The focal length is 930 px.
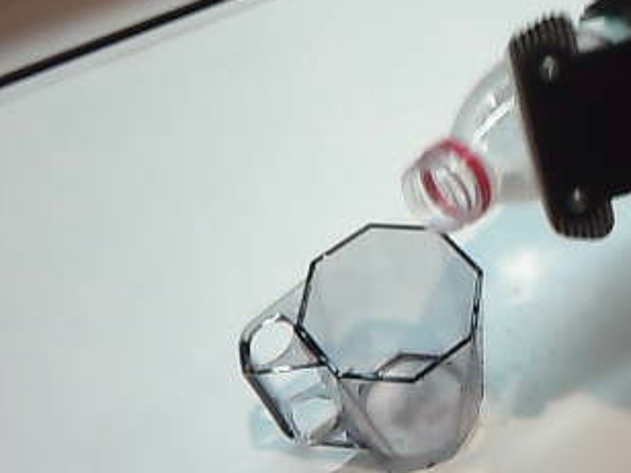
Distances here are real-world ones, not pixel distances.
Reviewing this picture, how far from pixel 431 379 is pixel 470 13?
35.1 cm

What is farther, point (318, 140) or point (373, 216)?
point (318, 140)

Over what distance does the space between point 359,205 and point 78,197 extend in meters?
0.179

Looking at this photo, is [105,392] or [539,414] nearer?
[539,414]

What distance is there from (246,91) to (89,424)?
243mm

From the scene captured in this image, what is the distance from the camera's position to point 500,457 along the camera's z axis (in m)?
0.458

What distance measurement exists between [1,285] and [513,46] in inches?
15.16

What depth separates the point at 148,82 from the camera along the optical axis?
0.666 metres

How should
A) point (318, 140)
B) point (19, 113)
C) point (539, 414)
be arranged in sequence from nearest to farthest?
point (539, 414), point (318, 140), point (19, 113)

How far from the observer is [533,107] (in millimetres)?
299

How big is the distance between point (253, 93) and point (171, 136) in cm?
6.1

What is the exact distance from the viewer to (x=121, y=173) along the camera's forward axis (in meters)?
0.620

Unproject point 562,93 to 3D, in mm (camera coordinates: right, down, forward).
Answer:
(81, -47, 296)

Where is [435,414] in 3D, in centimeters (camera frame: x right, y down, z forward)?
(5.3, 7.9, 41.7)

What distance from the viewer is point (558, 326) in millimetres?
492

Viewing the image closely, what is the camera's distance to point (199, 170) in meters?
0.607

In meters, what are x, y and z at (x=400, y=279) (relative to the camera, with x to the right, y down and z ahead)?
(0.041, 0.021, 0.449)

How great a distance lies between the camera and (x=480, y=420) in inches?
18.55

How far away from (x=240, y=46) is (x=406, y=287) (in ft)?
0.947

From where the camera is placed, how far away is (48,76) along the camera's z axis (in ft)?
2.260

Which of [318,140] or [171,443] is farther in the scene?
[318,140]

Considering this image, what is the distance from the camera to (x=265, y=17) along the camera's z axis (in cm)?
68.8

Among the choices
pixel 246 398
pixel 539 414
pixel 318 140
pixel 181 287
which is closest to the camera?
pixel 539 414
